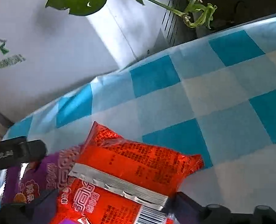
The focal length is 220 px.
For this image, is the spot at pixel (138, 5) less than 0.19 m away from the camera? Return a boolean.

False

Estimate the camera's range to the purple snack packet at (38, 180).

Maybe 17.3 cm.

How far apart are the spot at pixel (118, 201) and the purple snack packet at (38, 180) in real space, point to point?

It's about 8.2 cm.

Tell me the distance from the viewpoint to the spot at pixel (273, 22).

I'd estimate 26.0 cm.

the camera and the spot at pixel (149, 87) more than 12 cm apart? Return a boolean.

True

